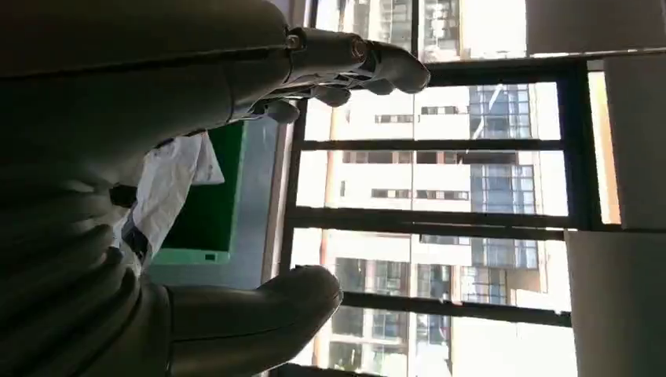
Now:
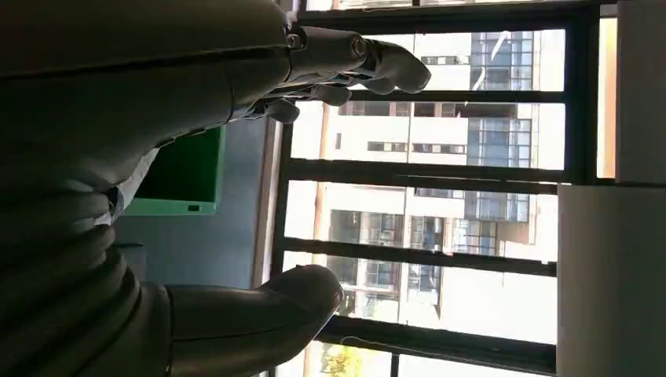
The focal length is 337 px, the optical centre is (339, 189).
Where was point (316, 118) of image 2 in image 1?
[320, 166]
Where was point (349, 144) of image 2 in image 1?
[353, 191]
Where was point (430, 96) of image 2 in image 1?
[432, 145]
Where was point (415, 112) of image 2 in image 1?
[417, 160]
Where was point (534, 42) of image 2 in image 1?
[529, 92]
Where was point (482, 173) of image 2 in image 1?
[487, 219]
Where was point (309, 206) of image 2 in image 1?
[314, 253]
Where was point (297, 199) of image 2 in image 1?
[302, 246]
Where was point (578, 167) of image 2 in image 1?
[583, 213]
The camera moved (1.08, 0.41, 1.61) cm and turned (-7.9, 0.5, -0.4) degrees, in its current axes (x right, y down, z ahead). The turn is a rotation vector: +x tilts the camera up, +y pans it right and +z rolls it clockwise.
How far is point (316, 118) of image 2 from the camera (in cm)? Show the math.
Match in image 1: (320, 166)
Lens distortion: small
With the camera's turn undone = (320, 166) rotated by (7.9, -0.5, 0.4) degrees = (317, 118)
Shift in x = 317 − 316 = 1 px, too small to triangulate
Depth by eye ≈ 211.6 cm
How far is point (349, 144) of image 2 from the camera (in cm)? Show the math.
Match in image 1: (353, 191)
Lens distortion: small
With the camera's turn undone = (353, 191) rotated by (7.9, -0.5, 0.4) degrees = (350, 144)
Shift in x = 350 − 349 = 1 px, too small to triangulate
Depth by eye ≈ 207.2 cm
